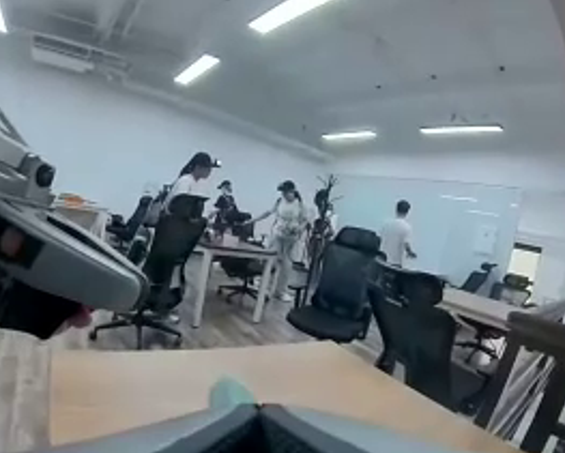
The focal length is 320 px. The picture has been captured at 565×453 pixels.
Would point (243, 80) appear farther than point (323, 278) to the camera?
Yes

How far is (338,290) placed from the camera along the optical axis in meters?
2.584

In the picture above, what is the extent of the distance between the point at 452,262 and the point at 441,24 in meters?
3.463

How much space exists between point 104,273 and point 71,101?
5.428 meters

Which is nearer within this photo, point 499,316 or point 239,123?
point 499,316

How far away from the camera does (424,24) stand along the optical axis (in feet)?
11.214

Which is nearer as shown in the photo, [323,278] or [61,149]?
[323,278]

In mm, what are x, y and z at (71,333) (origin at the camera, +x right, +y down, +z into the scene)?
(-1529, 778, 2011)

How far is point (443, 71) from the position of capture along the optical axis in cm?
425.0

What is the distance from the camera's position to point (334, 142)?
21.650ft

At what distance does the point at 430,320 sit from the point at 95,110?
517.0cm

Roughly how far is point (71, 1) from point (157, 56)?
1.571 meters

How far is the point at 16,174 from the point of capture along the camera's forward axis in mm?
173

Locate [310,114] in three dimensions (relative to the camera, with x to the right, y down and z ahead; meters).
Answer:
(0.583, -2.279, 6.473)

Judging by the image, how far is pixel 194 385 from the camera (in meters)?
0.598

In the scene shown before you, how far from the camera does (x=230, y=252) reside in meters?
2.818

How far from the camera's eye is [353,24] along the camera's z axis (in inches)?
145.75

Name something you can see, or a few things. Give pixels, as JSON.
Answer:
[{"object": "bandage box", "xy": [233, 391]}]
